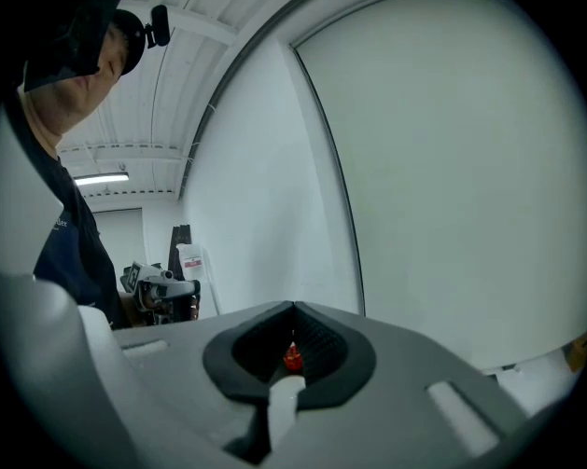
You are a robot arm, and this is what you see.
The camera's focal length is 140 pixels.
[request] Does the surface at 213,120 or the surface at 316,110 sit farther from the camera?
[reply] The surface at 213,120
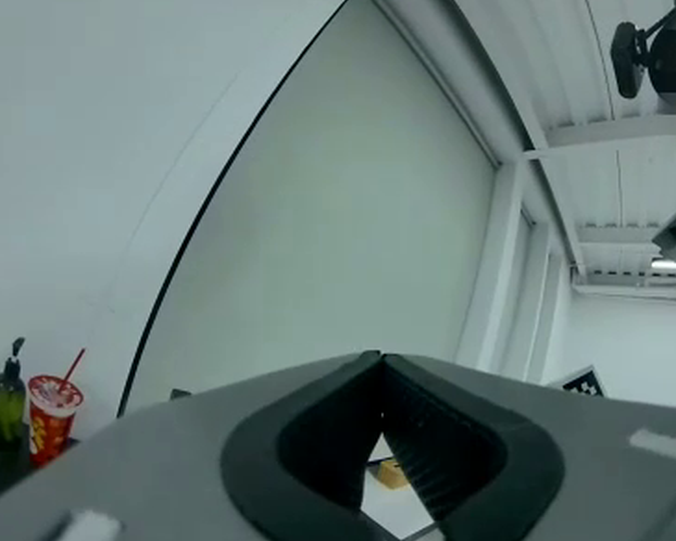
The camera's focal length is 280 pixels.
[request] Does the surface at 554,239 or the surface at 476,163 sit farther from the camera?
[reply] The surface at 554,239
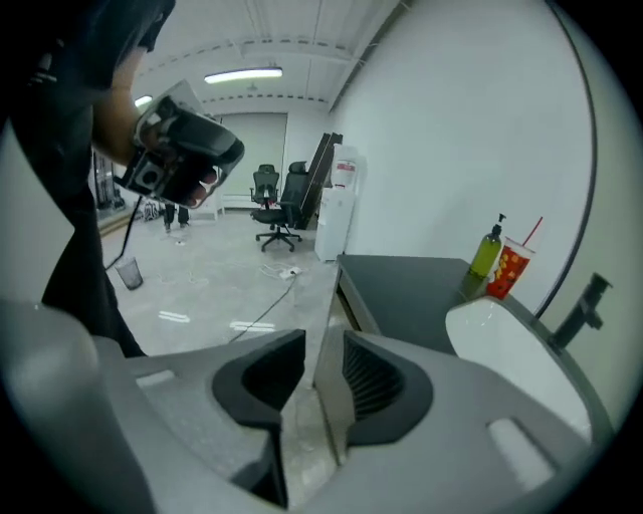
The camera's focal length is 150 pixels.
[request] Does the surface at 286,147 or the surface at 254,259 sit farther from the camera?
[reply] The surface at 286,147
